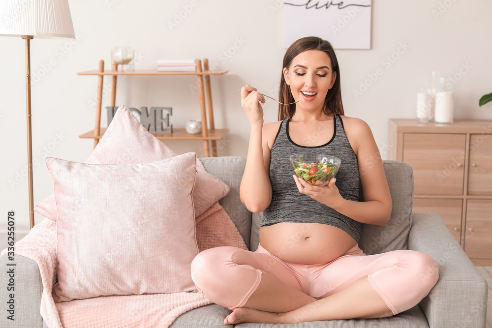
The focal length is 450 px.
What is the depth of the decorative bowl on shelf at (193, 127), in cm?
281.8
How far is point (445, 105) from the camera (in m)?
2.658
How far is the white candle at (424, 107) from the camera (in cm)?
272.7
